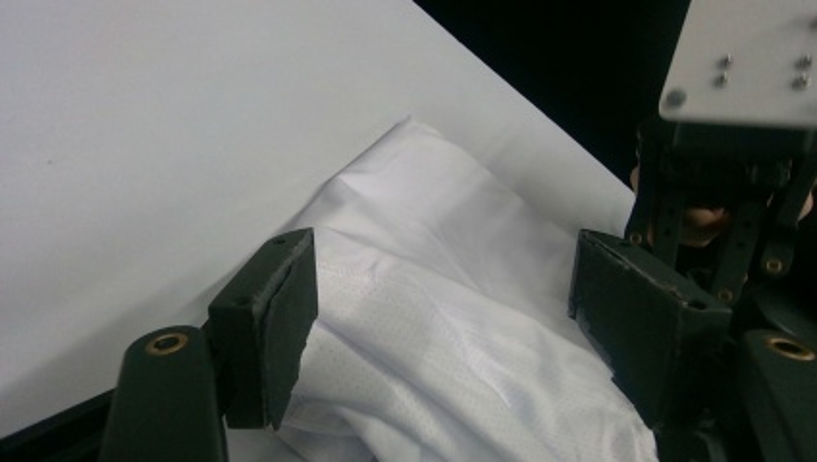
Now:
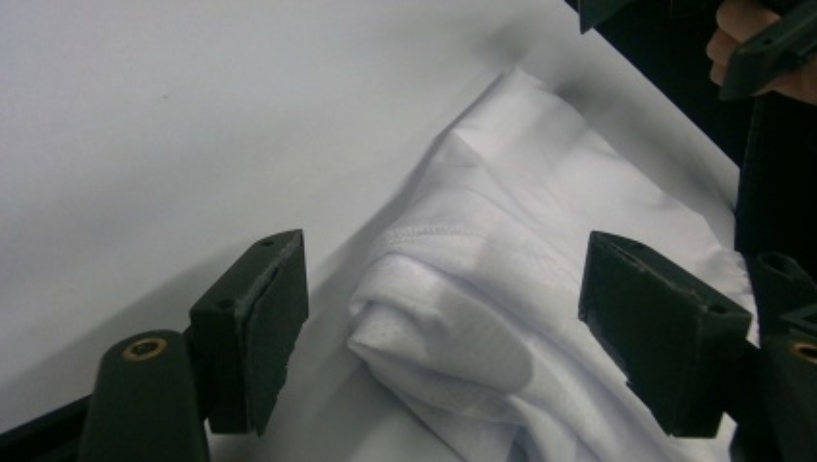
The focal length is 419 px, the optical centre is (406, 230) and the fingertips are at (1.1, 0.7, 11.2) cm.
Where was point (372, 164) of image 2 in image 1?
[254, 212]
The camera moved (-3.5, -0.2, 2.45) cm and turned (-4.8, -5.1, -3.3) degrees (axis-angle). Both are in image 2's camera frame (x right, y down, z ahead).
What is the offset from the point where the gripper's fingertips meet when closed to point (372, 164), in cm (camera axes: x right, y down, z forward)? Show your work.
In image 1: (254, 212)
Lens distortion: small
Without the rotation = (254, 212) rotated by (4.8, 5.1, 3.3) degrees = (296, 170)
Parallax in x = 296 − 372 = -76 px
Pixels from centre = 296 − 406 = -110 px
Depth = (focal length × move right − pixels from centre × move ahead) / parallax = (419 × (-3.5) − (-110) × 2.45) / (-76) = (-1466.5 − (-269.5)) / (-76) = -1197 / (-76) = 15.8 cm
Right of the camera = (x − centre x) × depth / focal length = (372 − 406) × 15.8 / 419 = -1.3 cm
Down from the camera = (y − centre y) × depth / focal length = (164 − 230) × 15.8 / 419 = -2.5 cm
From the fingertips = (right, down, depth) − fingertips = (-1.3, -2.5, 15.8) − (1.1, 0.7, 11.2) = (-2.4, -3.2, 4.6) cm
Would the fingertips close on that exact spot? no
